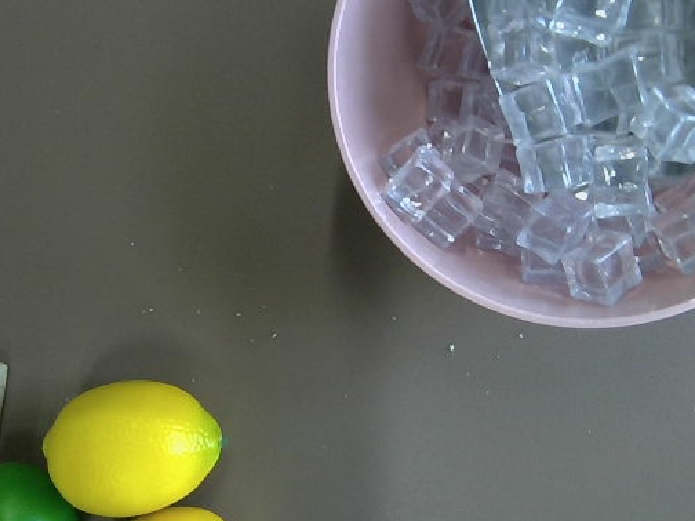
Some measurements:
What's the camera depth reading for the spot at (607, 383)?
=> The camera's distance to the spot at (607, 383) comes out to 34.5 cm.
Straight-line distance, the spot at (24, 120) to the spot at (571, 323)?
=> The distance from the spot at (24, 120) to the spot at (571, 323) is 32.5 cm.
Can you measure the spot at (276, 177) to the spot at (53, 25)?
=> The actual distance between the spot at (276, 177) and the spot at (53, 25) is close to 16.1 cm.
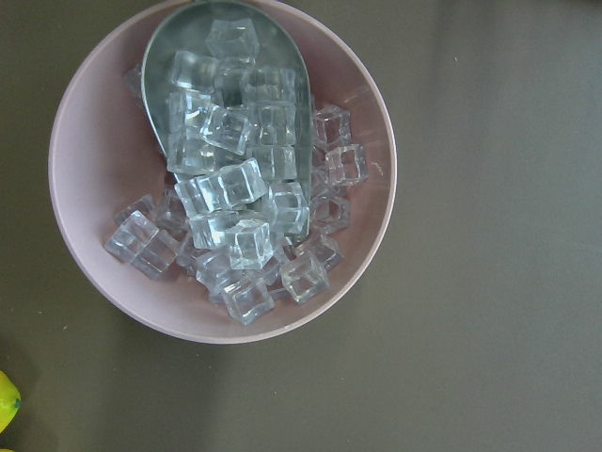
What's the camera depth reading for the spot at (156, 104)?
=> The camera's distance to the spot at (156, 104) comes out to 25.7 cm.
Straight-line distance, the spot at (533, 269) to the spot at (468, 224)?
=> The distance from the spot at (533, 269) to the spot at (468, 224) is 6.3 cm.
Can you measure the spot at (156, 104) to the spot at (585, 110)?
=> The actual distance between the spot at (156, 104) and the spot at (585, 110) is close to 31.9 cm.
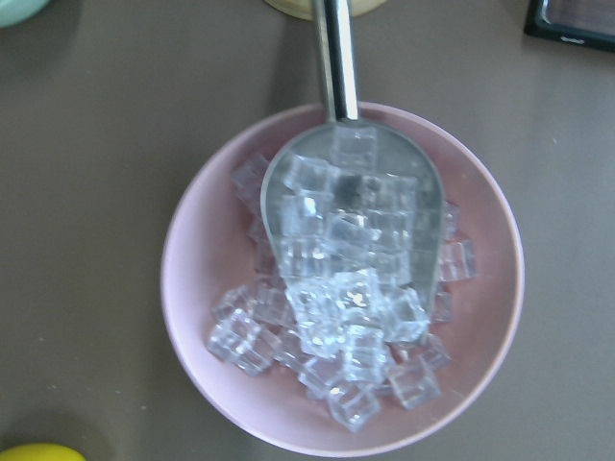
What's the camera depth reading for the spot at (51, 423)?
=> The camera's distance to the spot at (51, 423) comes out to 35.6 cm.
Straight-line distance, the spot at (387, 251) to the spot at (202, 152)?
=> The distance from the spot at (387, 251) to the spot at (202, 152) is 17.2 cm.
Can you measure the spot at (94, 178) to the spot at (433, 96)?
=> The actual distance between the spot at (94, 178) and the spot at (433, 96) is close to 27.1 cm.
